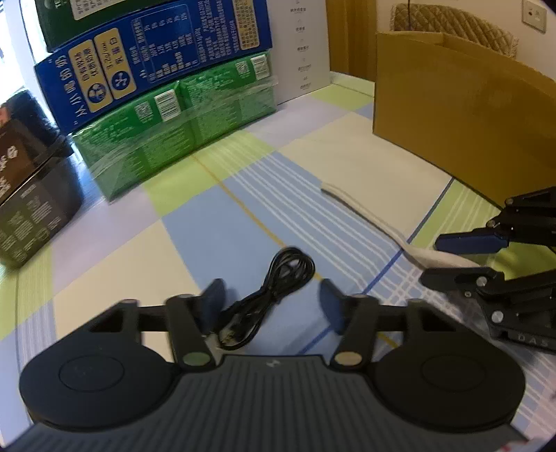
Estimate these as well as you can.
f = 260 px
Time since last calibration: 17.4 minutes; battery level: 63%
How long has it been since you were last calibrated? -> 17.4 minutes
Let me know the depth of point 406,58. -> 19.2 cm.
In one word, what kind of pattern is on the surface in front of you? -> Striped
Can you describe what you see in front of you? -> I see a surface with pastel stripes, with a small black and silver object lying near my gripper and a pale spoon-like utensil to the right. Green and blue boxes are stacked at the upper left, and a brown cardboard box stands at the upper right. Part of a black robotic gripper or arm also shows at the right edge.
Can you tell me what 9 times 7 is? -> 9 times 7 is 63.
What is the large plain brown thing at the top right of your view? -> A cardboard box
Determine the distance from the spoon at 365,215 to the point at 468,114. -> 14.3 cm.
